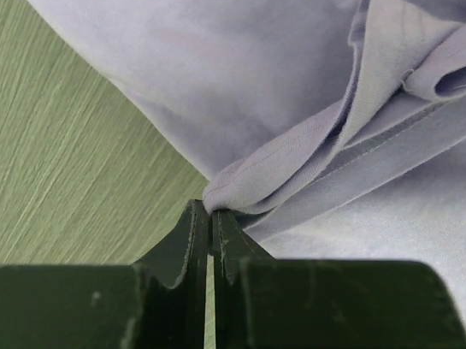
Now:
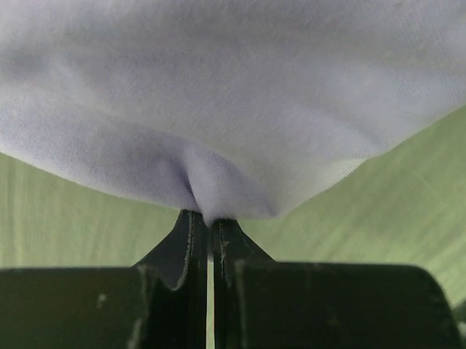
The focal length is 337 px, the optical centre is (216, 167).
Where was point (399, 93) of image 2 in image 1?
out of view
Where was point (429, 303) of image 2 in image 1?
on the gripper
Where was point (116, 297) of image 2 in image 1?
on the gripper
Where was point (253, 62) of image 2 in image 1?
out of view
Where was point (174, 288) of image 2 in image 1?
on the gripper
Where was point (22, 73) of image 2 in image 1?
out of view
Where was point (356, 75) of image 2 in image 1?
out of view
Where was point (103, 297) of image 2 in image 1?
on the gripper
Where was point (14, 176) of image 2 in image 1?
out of view
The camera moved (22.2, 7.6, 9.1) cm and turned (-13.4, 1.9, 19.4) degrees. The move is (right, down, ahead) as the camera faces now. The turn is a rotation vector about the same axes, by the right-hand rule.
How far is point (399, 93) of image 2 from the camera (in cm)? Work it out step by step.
Same point in image 1: out of view, so can't triangulate
Estimated depth ≈ 11.0 cm
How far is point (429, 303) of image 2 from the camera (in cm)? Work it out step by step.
Same point in image 1: it moves with the camera, so can't triangulate
Estimated depth ≈ 3.2 cm
